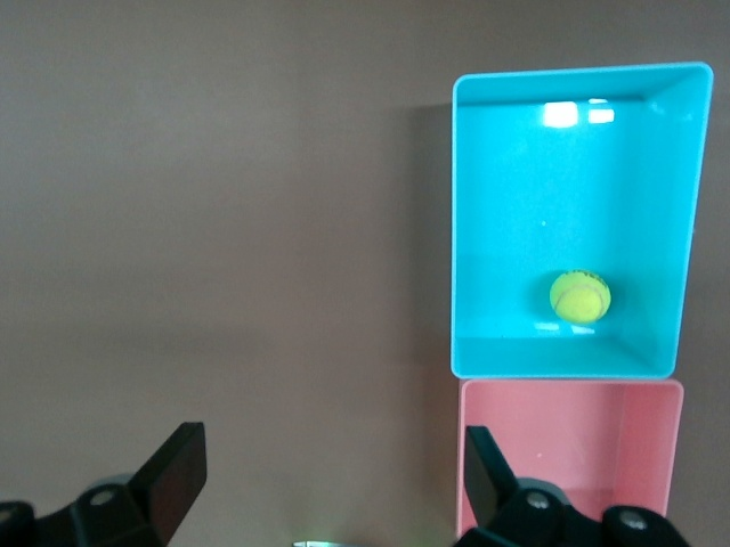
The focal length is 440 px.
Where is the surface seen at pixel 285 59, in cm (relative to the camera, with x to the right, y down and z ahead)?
(-9.8, -25.7, 52.4)

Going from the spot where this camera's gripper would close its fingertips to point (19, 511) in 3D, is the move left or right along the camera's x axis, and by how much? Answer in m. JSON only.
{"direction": "left", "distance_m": 0.070}

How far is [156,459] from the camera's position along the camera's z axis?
0.124m

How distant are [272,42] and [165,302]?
363 mm

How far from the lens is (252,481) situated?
0.655 meters

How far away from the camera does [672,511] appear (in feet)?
2.001

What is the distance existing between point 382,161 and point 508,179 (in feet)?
0.506

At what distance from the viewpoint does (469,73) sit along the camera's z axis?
0.511 metres

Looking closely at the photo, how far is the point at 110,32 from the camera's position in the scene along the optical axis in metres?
0.533

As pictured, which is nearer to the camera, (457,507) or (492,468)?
(492,468)

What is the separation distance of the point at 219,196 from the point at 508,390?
45.8 centimetres

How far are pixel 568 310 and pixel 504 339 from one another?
0.307 feet

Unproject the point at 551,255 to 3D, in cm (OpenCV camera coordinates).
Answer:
(23.0, -2.4, 55.2)

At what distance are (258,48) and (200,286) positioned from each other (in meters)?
0.310

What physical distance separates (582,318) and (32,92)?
0.734 m

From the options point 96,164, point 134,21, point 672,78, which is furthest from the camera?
point 96,164

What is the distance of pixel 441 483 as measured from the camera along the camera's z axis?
2.069 feet

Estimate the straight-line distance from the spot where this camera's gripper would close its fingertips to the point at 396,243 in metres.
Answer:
0.412

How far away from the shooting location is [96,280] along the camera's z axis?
1.984ft

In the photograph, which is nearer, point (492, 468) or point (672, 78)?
point (492, 468)

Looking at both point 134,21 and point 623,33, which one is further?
point 134,21

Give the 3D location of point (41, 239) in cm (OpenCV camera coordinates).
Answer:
(-44.6, -4.9, 59.8)

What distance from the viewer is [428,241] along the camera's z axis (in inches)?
21.92

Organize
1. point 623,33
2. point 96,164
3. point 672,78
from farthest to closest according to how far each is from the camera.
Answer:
1. point 96,164
2. point 623,33
3. point 672,78

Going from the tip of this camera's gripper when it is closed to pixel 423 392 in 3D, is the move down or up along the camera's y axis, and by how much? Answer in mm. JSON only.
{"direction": "down", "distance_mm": 100}

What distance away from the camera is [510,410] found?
0.598 metres

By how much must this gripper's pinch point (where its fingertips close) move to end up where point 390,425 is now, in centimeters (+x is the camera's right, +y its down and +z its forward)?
(4.3, 15.1, 45.3)
